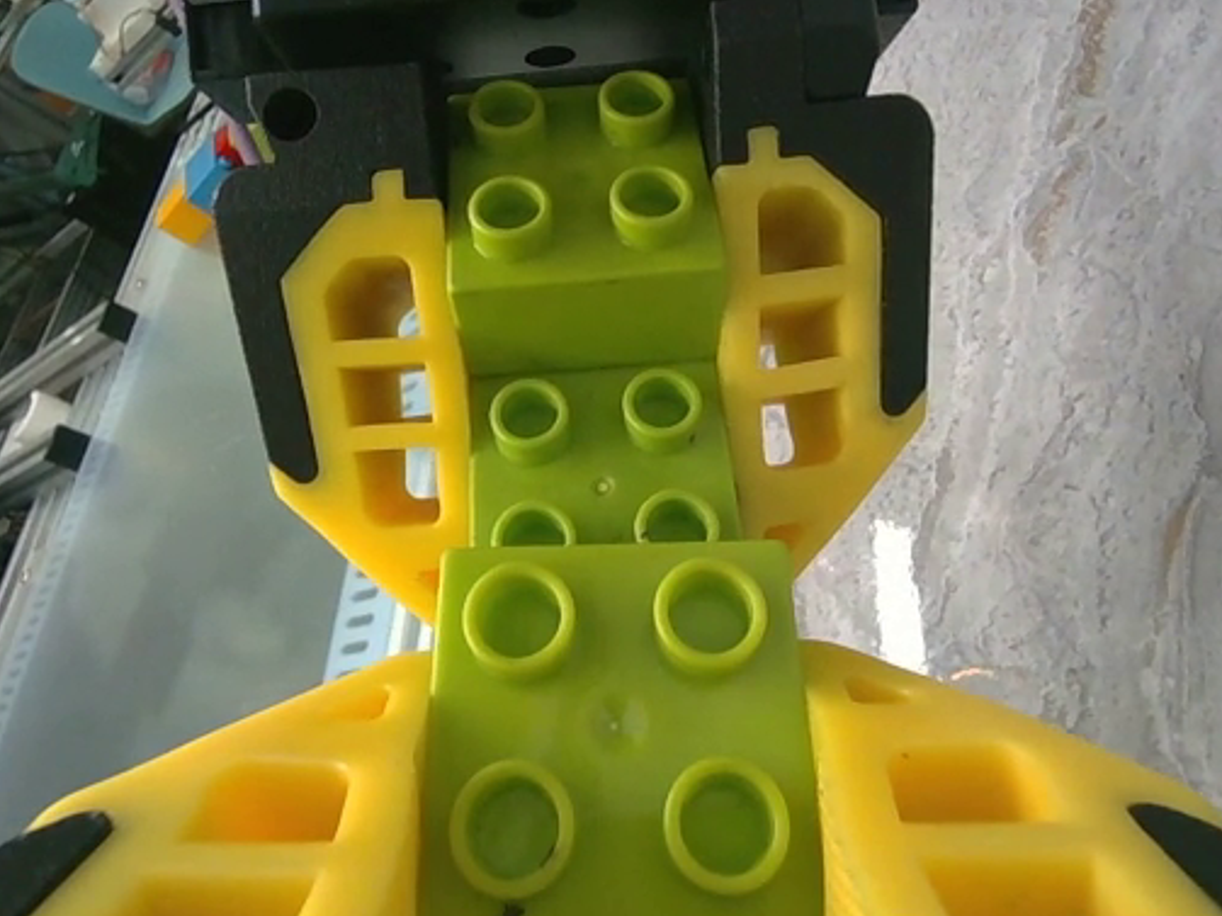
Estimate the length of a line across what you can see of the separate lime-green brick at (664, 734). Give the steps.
Actual span ≈ 3.1 cm
Edges: (428, 734), (807, 734)
Span in pixels = 807 - 428 = 379 px
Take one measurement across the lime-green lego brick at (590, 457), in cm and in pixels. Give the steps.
Actual span ≈ 3.0 cm
Edges: (472, 466), (727, 448)
Span in pixels = √((727 - 472)² + (466 - 448)²) = 256 px
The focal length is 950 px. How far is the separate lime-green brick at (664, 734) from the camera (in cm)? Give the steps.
Distance = focal length × actual span / span in pixels = 950 × 3.1 / 379 = 7.8 cm
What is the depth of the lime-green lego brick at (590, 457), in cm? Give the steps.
Distance = focal length × actual span / span in pixels = 950 × 3.0 / 256 = 11.1 cm
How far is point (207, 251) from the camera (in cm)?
74.5
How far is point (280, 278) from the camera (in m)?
0.11
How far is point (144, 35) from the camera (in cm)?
129.1
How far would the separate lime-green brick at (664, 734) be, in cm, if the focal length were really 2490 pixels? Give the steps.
Distance = focal length × actual span / span in pixels = 2490 × 3.1 / 379 = 20.4 cm
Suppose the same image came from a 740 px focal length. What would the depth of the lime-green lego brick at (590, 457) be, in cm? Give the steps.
Distance = focal length × actual span / span in pixels = 740 × 3.0 / 256 = 8.7 cm
